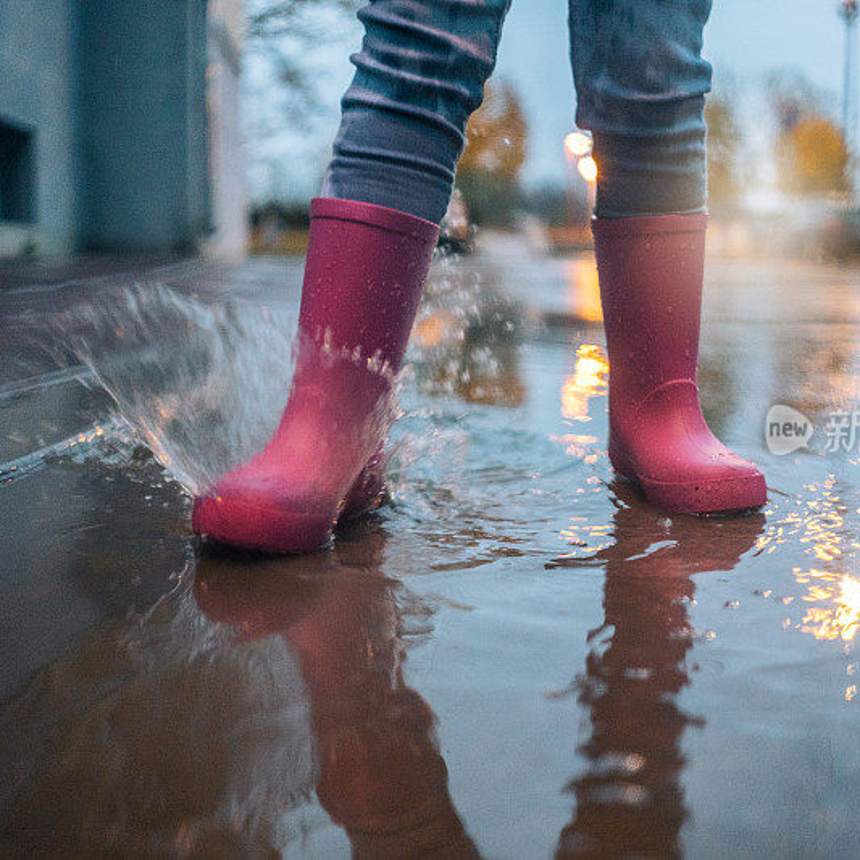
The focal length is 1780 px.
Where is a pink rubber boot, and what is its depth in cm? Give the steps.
Position in the image: (329, 386)
Opposite edges: (271, 551), (394, 212)
Apparent size = √((394 − 271)² + (551 − 212)²) = 361 px
Physical size ≈ 23.0 cm
Depth = focal length × physical size ÷ apparent size = 1780 × 23.0 ÷ 361 = 113.4 cm
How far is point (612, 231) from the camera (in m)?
1.329
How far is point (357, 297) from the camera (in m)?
1.139
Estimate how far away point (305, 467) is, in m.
1.111
